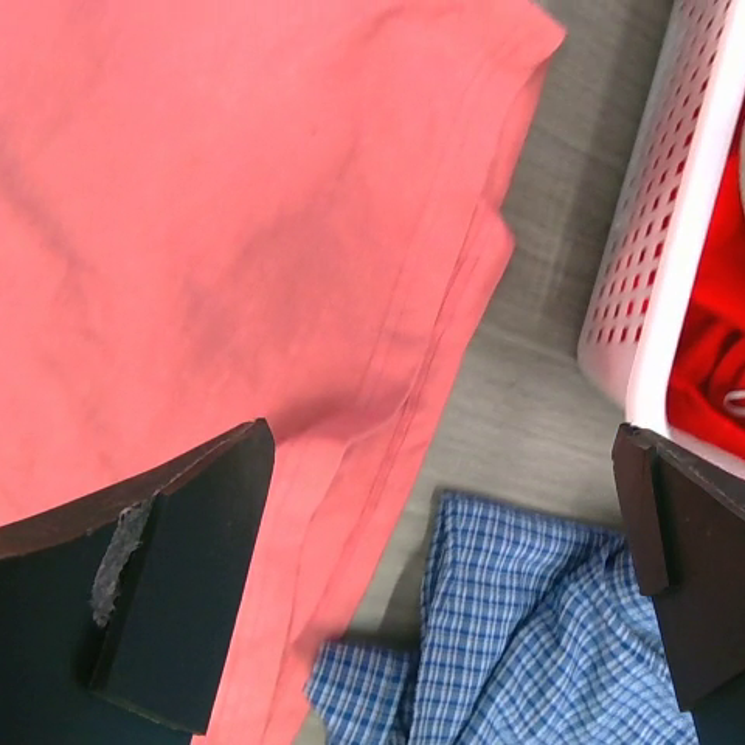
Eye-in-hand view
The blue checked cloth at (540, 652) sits 0.173 metres from the gripper's fingertips.
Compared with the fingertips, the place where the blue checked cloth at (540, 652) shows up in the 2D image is lower.
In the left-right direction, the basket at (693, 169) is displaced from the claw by 0.077 metres to the right.
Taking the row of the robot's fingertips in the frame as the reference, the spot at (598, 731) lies below it.
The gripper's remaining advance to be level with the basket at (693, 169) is 0.090 metres.
